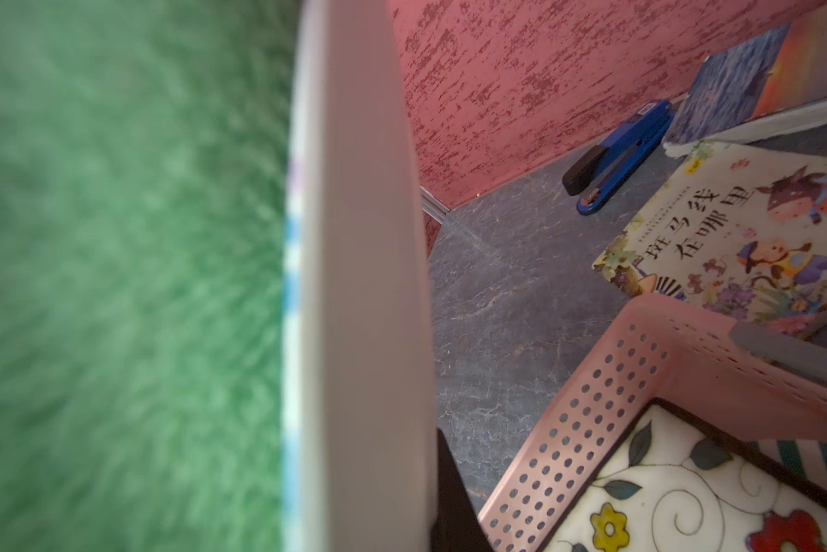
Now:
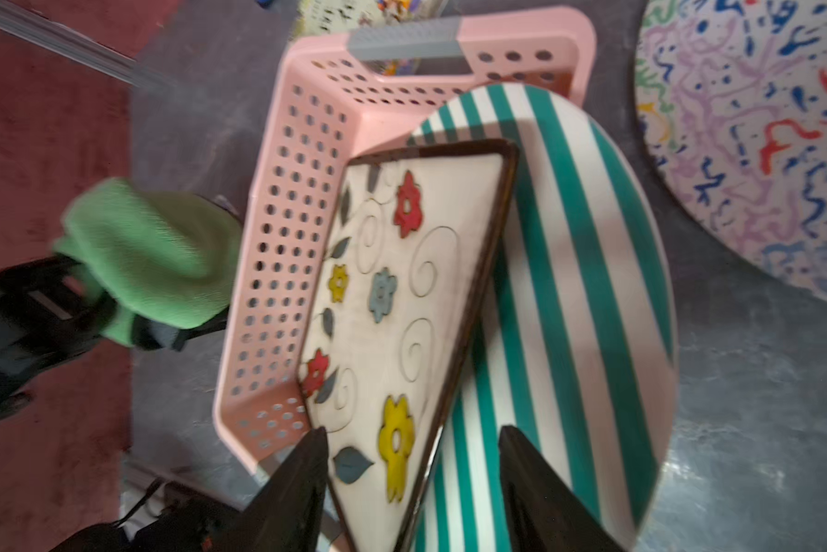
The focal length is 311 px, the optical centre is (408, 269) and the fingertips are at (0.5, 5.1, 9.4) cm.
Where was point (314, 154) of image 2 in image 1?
[623, 381]
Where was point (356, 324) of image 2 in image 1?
out of view
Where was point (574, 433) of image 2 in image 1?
out of view
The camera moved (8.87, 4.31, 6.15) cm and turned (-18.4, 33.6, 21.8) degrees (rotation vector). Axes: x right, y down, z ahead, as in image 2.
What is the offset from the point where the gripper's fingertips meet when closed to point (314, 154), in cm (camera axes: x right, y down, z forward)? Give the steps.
Match in image 1: (623, 381)
Lens distortion: small
With the camera's turn undone = (623, 381) rotated by (18.4, -33.6, -21.8) degrees = (416, 228)
Disparity in x = 416 - 314 = 102 px
Pixels from centre = 416 - 408 = 8 px
Depth = (focal length * move right - pixels from centre * move ahead) / disparity = (311 * 8.87 - 8 * 6.15) / 102 = (2758.57 - 49.2) / 102 = 2709.37 / 102 = 26.6 cm
Right of the camera ~ -8.0 cm
Down from the camera ~ -9.2 cm
Offset = (right, down, depth) - fingertips = (-8.0, -9.2, 26.6) - (0.5, 5.1, 9.4) = (-8.5, -14.3, 17.2) cm
Is that point where the fingertips would close? no
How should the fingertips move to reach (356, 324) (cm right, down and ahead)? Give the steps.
Match in image 1: out of view, so can't triangulate
Estimated depth ~ 23.9 cm
Right of the camera ~ -4.0 cm
Down from the camera ~ 3.9 cm
Offset = (right, down, depth) - fingertips = (-4.0, 3.9, 23.9) - (0.5, 5.1, 9.4) = (-4.5, -1.2, 14.5) cm
Is that point where the fingertips would close? no
